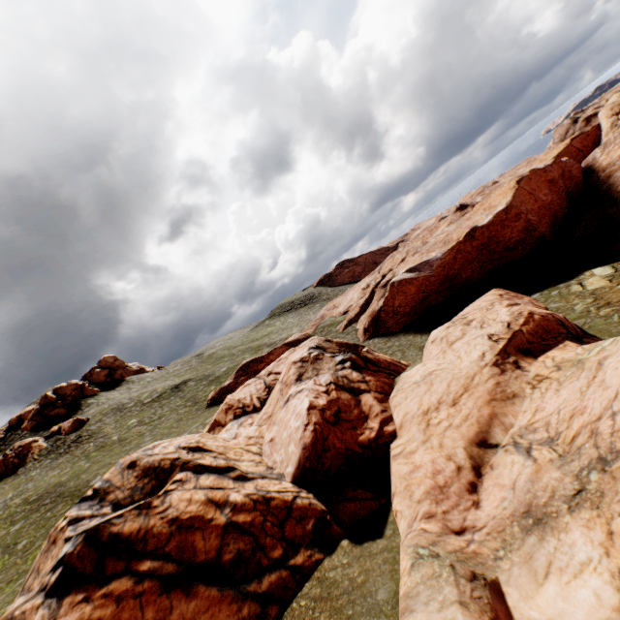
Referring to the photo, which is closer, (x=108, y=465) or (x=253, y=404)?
(x=253, y=404)

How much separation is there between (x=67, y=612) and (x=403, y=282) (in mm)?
33945

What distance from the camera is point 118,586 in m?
12.0

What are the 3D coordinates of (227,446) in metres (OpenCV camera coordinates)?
(-5.65, 9.28, 21.14)

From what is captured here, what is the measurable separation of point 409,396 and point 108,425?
46507 millimetres

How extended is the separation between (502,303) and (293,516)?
19803 mm

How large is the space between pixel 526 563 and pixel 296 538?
8.92m

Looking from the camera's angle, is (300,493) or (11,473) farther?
(11,473)

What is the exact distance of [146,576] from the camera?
12.2 metres

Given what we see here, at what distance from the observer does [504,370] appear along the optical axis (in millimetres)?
17141

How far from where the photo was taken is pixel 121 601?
11602 millimetres

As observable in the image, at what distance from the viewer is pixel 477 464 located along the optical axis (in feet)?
44.6

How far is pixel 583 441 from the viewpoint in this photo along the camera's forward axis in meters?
10.6

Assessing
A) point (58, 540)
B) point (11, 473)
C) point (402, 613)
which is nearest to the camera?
point (402, 613)

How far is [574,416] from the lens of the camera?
11641 millimetres

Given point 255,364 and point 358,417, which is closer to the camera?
point 358,417

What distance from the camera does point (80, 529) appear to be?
14195 millimetres

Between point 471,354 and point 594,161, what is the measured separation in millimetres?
47684

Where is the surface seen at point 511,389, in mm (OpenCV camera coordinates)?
(10506, 4157, 16125)

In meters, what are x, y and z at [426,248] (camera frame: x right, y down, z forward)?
(16.98, -8.95, 45.09)

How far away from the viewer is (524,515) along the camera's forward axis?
10.8 meters

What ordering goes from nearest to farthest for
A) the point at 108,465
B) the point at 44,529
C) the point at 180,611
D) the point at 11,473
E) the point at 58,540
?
the point at 180,611
the point at 58,540
the point at 44,529
the point at 108,465
the point at 11,473

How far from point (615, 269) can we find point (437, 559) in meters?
29.5
